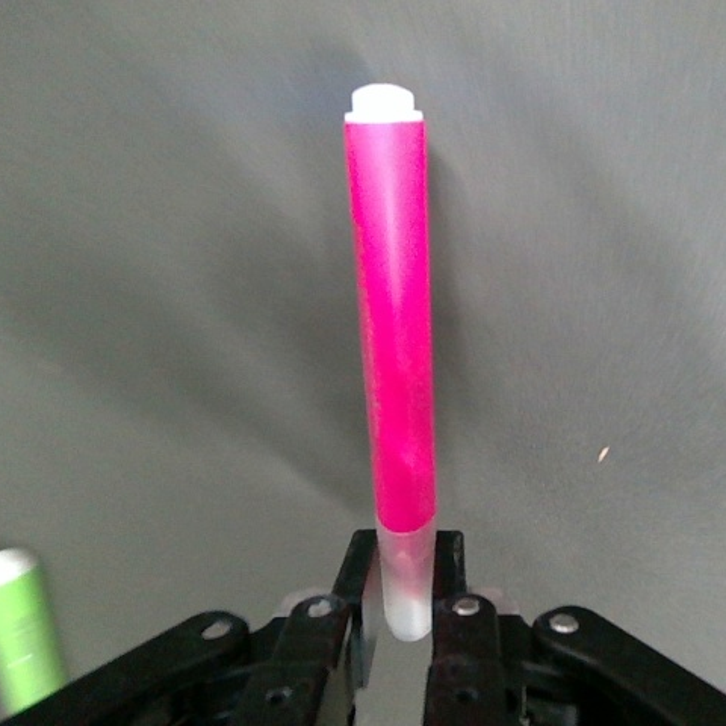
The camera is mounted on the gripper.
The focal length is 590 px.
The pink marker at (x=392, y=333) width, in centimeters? Around 1.4 cm
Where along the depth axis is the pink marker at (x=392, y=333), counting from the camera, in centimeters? Around 11.6 cm
